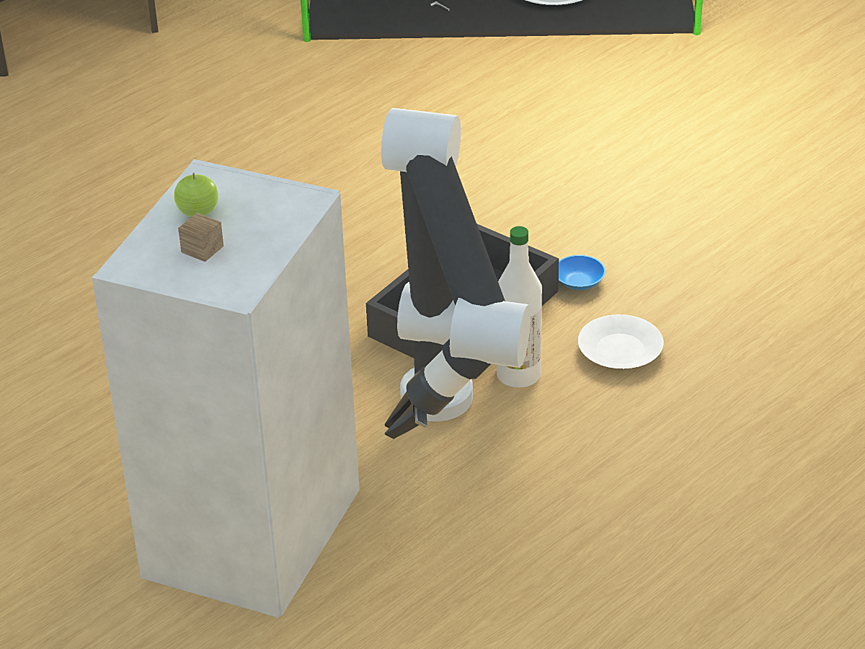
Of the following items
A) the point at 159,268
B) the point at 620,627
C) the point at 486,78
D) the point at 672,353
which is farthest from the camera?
the point at 486,78

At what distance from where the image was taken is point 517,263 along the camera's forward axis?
3342 millimetres

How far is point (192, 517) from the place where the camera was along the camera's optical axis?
3.01 meters

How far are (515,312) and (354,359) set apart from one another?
2.120ft

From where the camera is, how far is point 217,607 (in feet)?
10.17

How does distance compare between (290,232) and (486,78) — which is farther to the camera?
(486,78)

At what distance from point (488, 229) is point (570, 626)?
35.83 inches

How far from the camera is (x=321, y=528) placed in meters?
3.16

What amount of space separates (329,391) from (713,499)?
656 mm

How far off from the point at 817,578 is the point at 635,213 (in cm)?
97.9

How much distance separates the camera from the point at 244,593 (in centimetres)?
307.6

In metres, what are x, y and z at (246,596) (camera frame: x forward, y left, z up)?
(3.079, 0.281, -0.410)

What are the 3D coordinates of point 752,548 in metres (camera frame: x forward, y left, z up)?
(3.169, -0.496, -0.347)

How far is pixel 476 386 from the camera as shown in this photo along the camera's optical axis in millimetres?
3484

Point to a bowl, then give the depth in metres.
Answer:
(580, 272), 3.719 metres

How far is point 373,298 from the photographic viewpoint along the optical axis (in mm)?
3558

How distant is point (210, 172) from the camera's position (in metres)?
2.97
